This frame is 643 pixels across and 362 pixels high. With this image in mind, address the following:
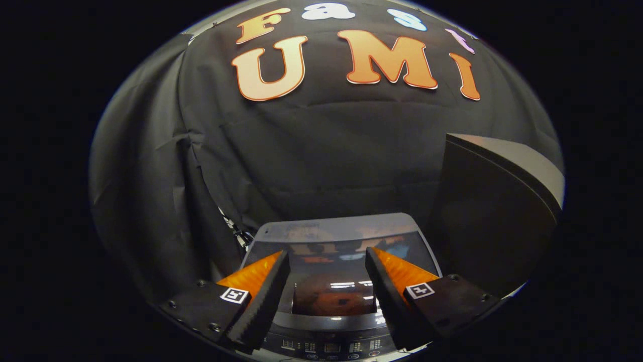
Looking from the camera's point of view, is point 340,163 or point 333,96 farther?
point 340,163

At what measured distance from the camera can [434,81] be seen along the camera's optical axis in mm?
382

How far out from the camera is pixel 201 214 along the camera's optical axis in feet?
1.835

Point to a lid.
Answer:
[336, 252]

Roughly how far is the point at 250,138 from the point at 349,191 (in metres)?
0.481

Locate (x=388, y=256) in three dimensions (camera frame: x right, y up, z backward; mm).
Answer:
(55, -75, -123)

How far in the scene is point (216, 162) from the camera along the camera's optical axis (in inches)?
22.82

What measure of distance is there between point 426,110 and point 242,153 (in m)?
0.762

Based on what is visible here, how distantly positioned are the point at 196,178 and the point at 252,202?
316 mm

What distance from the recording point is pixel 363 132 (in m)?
0.539

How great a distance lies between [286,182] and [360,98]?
47.9 centimetres

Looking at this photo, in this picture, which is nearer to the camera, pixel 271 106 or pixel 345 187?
pixel 271 106

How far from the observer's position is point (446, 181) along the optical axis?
0.845 feet

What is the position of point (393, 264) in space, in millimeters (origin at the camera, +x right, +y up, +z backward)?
(55, -76, -108)

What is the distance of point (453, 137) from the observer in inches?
8.20

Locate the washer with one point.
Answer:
(331, 281)

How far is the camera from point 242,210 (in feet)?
2.350

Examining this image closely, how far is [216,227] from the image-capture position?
0.630 meters
